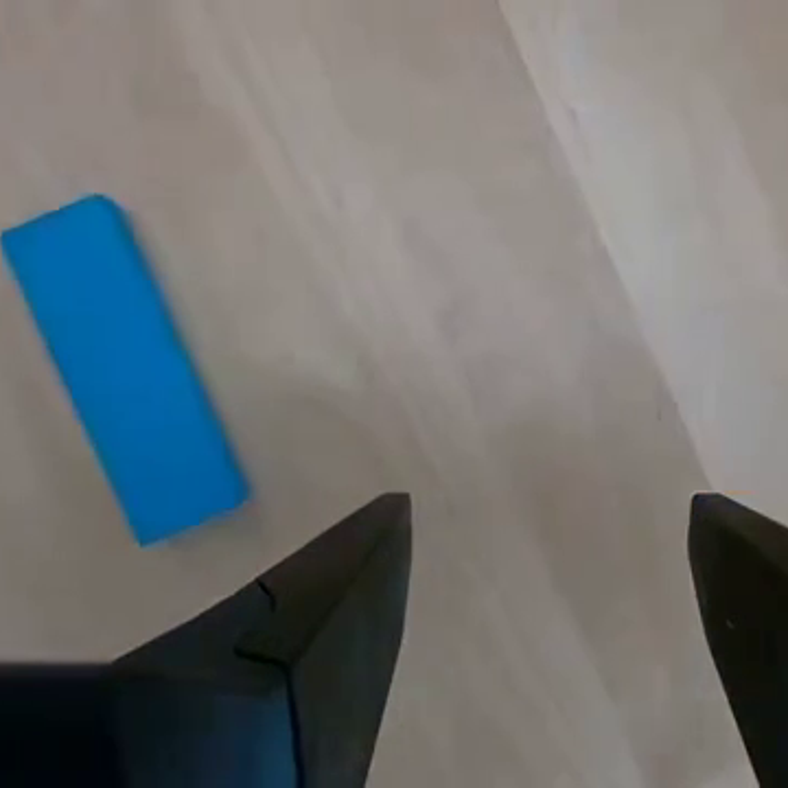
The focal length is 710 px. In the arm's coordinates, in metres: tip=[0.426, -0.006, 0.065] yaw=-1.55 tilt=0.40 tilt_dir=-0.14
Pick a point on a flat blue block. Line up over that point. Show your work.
Flat blue block: pixel (121, 399)
Spot straight below the gripper: (510, 480)
Gap right in the image: about -0.090 m
Gap up in the image: about 0.020 m
Image right, in the arm's axes = (cos(yaw), sin(yaw)) = (cos(-1.55), sin(-1.55)) = (0.021, -1.000)
Image up, in the arm's axes = (-sin(yaw), cos(yaw)) = (1.000, 0.021)
Move = gap right * image right + gap up * image up = -0.090 * (0.021, -1.000) + 0.020 * (1.000, 0.021) = (0.018, 0.090) m
Goal = tip + move = (0.426, -0.006) + (0.018, 0.090) = (0.444, 0.084) m
Length of the move = sqrt(0.018^2 + 0.090^2) = 0.092 m
Lined up to begin with (within 0.02 m)? 0.092 >= 0.02, so no
